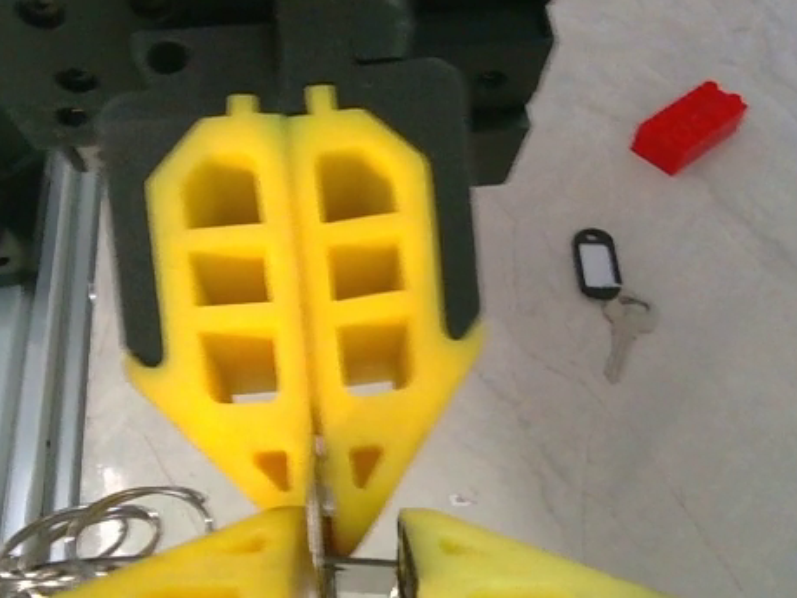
(1) Should a rope on the red block at (672, 138) be pulled rightwards to centre it in the frame?
Solution: no
(2) If the goal is to get the small silver key at (631, 315) nearer the photo's vertical midline, should I tap its left or right side?
Solution: right
(3) To slide the small silver key at (631, 315) toward the centre of the photo, which side of it should you push on, right or left?
Solution: right
(4) If this photo were flipped upside down, would the red block at (672, 138) appear below the small silver key at (631, 315)?
Solution: yes
